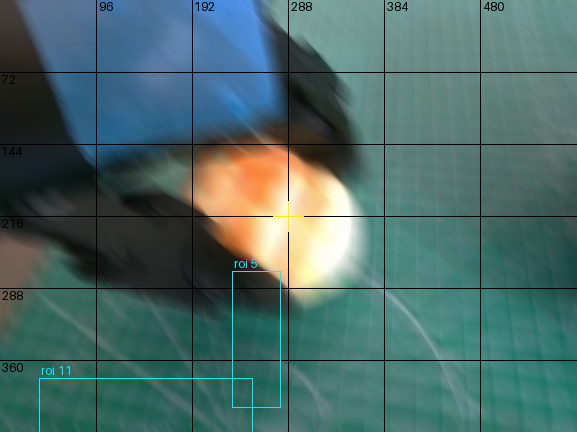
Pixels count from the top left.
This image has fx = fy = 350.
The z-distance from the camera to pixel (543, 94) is 0.214 m.
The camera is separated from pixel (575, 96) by 0.210 m.
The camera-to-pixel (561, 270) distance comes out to 0.158 m.
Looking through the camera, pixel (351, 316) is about 0.156 m away.
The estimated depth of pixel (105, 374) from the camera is 0.152 m.
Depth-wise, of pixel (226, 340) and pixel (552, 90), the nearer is pixel (226, 340).
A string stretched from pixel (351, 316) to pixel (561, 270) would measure 0.098 m.
